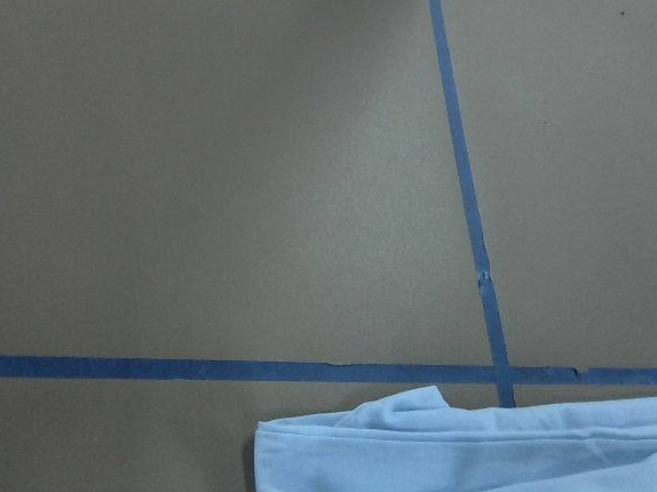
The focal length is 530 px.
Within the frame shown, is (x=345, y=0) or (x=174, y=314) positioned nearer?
(x=174, y=314)

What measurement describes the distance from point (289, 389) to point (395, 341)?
0.066 m

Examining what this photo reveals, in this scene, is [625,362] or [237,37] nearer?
[625,362]

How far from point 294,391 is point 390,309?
73mm

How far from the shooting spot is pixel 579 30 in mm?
456

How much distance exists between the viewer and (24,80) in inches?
12.15

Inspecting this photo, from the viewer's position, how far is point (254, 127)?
333mm

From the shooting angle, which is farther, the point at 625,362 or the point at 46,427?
the point at 625,362

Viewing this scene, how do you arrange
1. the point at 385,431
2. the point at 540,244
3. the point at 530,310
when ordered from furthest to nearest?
the point at 540,244 > the point at 530,310 > the point at 385,431

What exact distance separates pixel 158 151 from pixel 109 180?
0.033 metres

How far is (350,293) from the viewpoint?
11.81 inches

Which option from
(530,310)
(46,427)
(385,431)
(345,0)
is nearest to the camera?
(46,427)

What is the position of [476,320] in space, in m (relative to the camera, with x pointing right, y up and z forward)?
(0.086, -0.044, 0.312)

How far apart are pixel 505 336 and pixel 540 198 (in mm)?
108

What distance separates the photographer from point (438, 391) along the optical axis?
0.288 meters

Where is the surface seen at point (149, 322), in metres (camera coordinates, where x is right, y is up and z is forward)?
(-0.090, -0.038, 0.266)

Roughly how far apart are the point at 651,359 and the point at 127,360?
0.306m

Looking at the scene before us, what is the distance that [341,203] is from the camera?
0.325 meters

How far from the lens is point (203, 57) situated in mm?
347

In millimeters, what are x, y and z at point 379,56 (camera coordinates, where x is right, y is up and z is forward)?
(36, 136, 386)

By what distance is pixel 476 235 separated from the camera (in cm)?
33.9

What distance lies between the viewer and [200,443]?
0.811 feet

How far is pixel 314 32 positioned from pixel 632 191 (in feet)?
0.837
